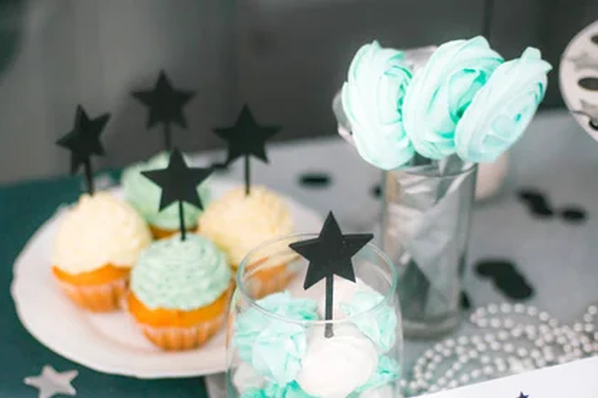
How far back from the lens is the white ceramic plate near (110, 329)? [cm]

The camera is 95.5 centimeters from the white ceramic plate near (110, 329).

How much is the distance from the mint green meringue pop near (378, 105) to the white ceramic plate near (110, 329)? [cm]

Roughly 26.7 centimeters.

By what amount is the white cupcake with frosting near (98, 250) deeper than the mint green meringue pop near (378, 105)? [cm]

Something like 13.3 centimeters.

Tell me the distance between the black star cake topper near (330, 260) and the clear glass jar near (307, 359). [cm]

I get 5.8 centimeters.

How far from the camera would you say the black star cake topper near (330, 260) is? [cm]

About 77.7 centimeters.

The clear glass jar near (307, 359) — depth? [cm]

Close to 78.3 centimeters.

